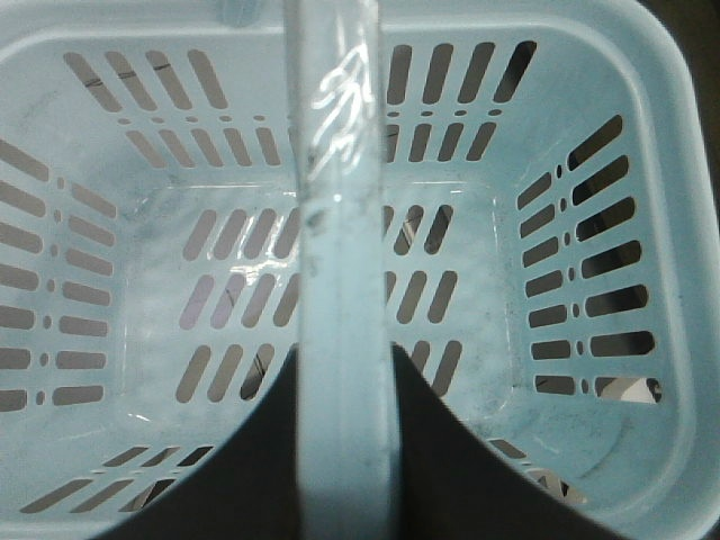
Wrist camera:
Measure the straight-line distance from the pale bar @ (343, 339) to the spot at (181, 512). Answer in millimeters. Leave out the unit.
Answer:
31
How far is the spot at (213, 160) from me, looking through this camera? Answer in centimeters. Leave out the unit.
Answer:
32.2
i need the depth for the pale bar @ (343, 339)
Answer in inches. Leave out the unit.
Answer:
3.3
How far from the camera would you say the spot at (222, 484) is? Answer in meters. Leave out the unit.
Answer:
0.075
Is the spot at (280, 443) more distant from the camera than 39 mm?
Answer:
Yep
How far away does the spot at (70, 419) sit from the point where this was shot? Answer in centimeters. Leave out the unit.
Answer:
27.7
